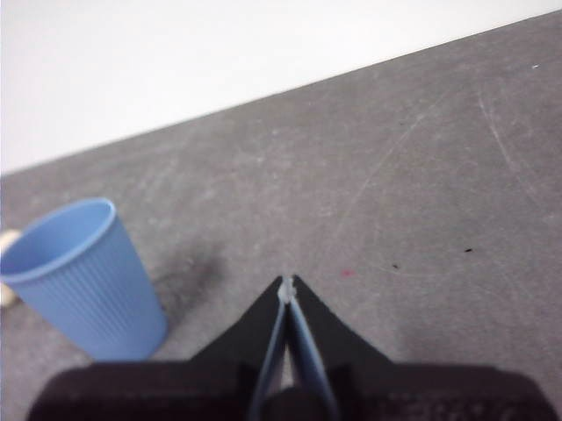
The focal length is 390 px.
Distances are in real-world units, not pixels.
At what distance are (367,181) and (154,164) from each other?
375 millimetres

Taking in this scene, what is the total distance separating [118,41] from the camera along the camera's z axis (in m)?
0.69

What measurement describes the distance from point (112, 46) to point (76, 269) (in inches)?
23.04

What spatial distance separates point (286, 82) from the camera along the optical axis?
0.73 metres

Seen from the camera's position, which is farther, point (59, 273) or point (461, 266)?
point (461, 266)

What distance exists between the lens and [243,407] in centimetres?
6.2

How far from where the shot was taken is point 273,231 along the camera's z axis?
0.38m

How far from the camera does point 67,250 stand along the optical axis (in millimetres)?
303

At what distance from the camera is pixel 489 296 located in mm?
250

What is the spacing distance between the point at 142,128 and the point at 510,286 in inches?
27.87

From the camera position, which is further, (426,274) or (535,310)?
(426,274)

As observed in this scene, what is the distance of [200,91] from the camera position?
742 millimetres

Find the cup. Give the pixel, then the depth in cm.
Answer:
[83, 281], 24.4 cm

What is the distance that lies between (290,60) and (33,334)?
0.57 m

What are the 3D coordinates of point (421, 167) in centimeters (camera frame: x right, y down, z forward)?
(13.1, -4.1, 39.1)

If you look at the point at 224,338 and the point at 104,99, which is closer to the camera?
the point at 224,338

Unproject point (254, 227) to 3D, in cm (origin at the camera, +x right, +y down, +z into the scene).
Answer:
(-3.4, 1.9, 39.8)

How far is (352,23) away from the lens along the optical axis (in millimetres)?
676
